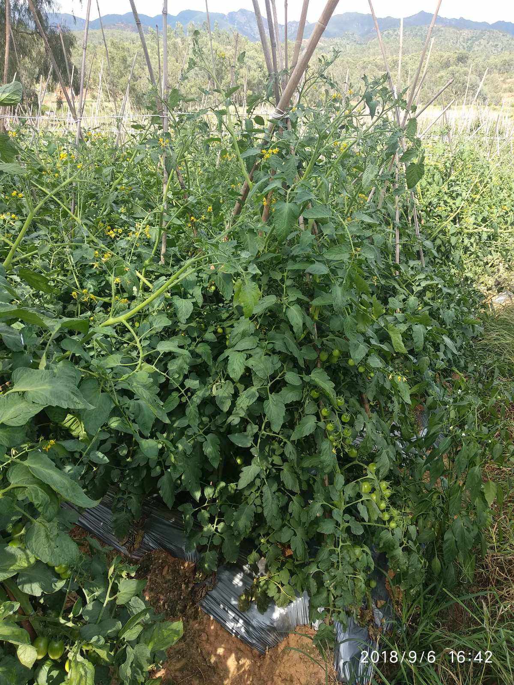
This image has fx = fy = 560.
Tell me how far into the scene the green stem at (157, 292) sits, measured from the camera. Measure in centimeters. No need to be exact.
That's 137 cm.
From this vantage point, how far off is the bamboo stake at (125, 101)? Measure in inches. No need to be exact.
It's 137 in away.
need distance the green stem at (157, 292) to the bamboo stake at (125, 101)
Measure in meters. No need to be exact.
Looks like 2.57 m.
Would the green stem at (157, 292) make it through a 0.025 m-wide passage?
Yes.
